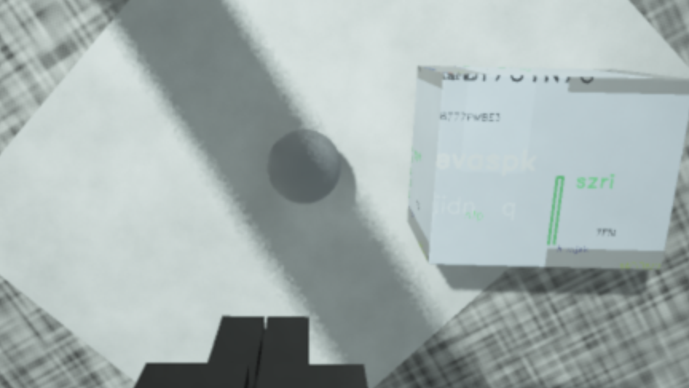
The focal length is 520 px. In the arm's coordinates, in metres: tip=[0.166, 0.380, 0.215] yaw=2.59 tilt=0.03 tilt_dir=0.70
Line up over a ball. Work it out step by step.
Ball: pixel (303, 166)
Spot straight below the gripper: (290, 186)
Offset right in the picture ≈ 0.007 m
Offset up in the picture ≈ 0.011 m
Picture right, in the arm's axes = (cos(yaw), sin(yaw)) = (cos(2.59), sin(2.59)) = (-0.852, 0.524)
Picture up, in the arm's axes = (-sin(yaw), cos(yaw)) = (-0.524, -0.852)
Move = offset right * picture right + offset up * picture up = 0.007 * (-0.852, 0.524) + 0.011 * (-0.524, -0.852) = (-0.012, -0.006) m
New position = tip + move = (0.166, 0.380) + (-0.012, -0.006) = (0.154, 0.374) m
Length of the move = sqrt((-0.012)^2 + (-0.006)^2) = 0.013 m
Lined up already (within 0.02 m)? 0.013 < 0.02, so yes
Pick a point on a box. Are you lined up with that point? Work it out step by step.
Box: pixel (546, 165)
Spot straight below the gripper: (290, 186)
Offset right in the picture ≈ 0.125 m
Offset up in the picture ≈ 0.018 m
Picture right, in the arm's axes = (cos(yaw), sin(yaw)) = (cos(2.59), sin(2.59)) = (-0.852, 0.524)
Picture up, in the arm's axes = (-sin(yaw), cos(yaw)) = (-0.524, -0.852)
Move = offset right * picture right + offset up * picture up = 0.125 * (-0.852, 0.524) + 0.018 * (-0.524, -0.852) = (-0.116, 0.050) m
New position = tip + move = (0.166, 0.380) + (-0.116, 0.050) = (0.050, 0.430) m
Length of the move = sqrt((-0.116)^2 + 0.050^2) = 0.126 m
Lined up (within 0.02 m)? 0.126 >= 0.02, so no
